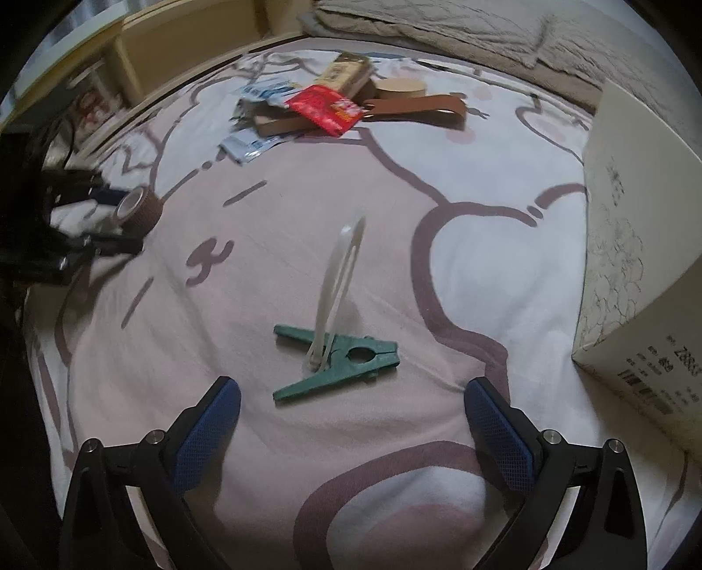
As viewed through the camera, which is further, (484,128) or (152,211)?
(484,128)

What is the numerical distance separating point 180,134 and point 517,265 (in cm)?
39.0

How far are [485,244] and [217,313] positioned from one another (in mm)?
144

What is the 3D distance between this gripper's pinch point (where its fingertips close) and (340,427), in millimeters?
33

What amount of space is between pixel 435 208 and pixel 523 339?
0.288 feet

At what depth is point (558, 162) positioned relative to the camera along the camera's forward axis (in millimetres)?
174

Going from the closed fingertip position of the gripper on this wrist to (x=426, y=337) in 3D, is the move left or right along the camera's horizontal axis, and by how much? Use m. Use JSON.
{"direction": "right", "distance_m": 0.030}

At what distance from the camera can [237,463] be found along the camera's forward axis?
9.1 cm

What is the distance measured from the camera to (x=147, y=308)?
130 millimetres

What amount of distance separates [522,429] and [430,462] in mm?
38

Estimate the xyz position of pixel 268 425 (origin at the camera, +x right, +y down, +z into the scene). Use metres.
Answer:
(-0.034, 0.048, 0.099)

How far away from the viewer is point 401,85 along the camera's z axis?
9.30 inches

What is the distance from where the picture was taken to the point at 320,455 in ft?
0.305

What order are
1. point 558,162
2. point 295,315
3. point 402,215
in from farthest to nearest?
1. point 558,162
2. point 402,215
3. point 295,315

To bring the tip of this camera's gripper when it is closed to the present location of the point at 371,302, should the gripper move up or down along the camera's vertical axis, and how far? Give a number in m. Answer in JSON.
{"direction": "up", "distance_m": 0.038}

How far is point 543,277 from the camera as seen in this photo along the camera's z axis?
12.2 centimetres

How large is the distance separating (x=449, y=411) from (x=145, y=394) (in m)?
0.145

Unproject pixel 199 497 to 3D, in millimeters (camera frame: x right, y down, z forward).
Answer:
(-66, 81, 81)

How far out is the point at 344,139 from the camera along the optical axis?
19.4 centimetres

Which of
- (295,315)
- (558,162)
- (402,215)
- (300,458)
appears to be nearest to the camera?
(300,458)

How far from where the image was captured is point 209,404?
8.4 cm

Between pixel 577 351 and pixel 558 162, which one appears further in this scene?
pixel 558 162

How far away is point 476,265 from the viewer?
128 millimetres

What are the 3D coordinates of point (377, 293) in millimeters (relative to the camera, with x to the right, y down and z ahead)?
(11, -6, 124)

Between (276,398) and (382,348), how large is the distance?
4.7cm

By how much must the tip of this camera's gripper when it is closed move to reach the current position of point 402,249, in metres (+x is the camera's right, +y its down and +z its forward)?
(0.024, -0.065, 0.006)
